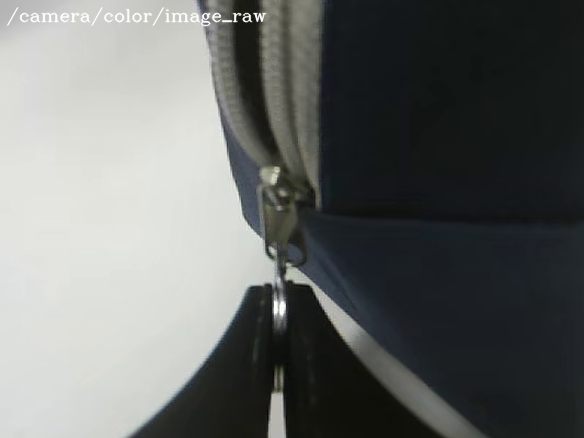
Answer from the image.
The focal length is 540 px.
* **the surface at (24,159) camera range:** 11 inches
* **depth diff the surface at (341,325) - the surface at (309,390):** 4 inches
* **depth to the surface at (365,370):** 3 inches
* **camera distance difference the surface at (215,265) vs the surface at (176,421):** 6 inches
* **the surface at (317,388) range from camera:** 3 inches
